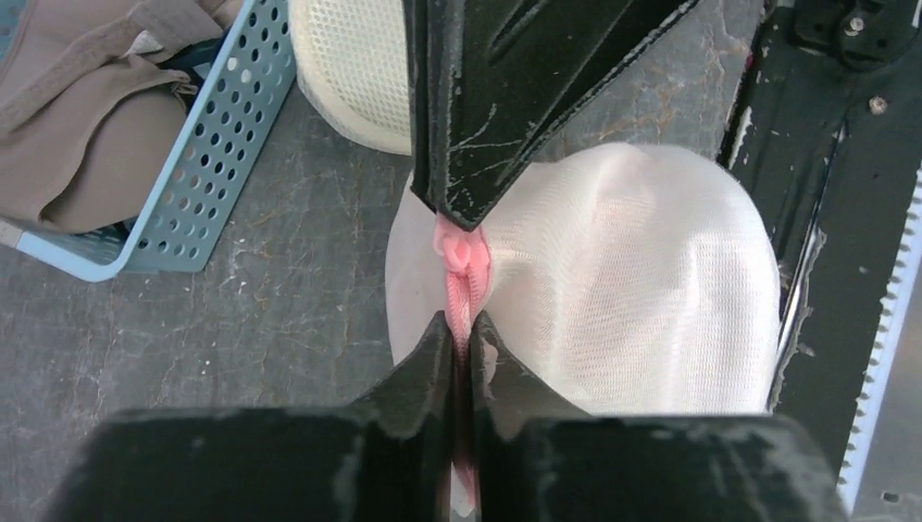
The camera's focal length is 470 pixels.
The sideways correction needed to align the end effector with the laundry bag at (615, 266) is 53 millimeters to the right.
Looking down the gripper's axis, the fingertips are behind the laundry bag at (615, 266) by 22 millimeters.
